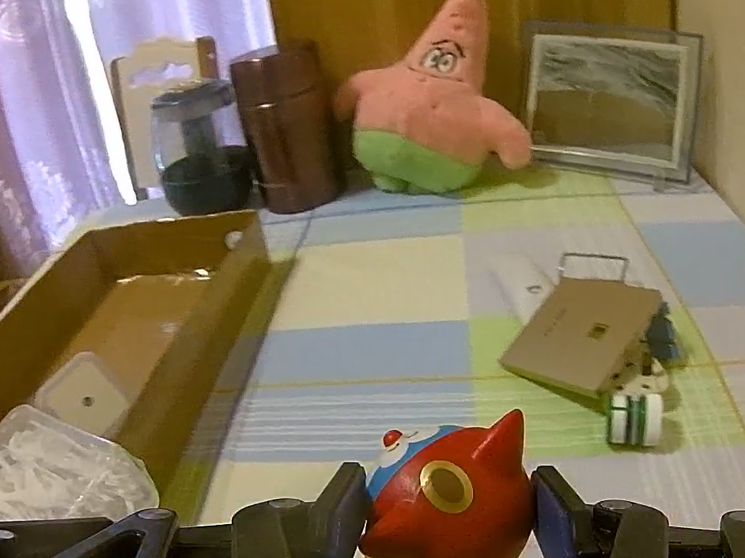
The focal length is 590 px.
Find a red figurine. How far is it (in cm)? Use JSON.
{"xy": [451, 498], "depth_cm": 11.8}
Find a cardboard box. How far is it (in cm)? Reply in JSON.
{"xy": [579, 341], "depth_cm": 38.1}
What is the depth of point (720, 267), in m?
0.49
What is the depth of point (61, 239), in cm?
169.3
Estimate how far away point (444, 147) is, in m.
0.61
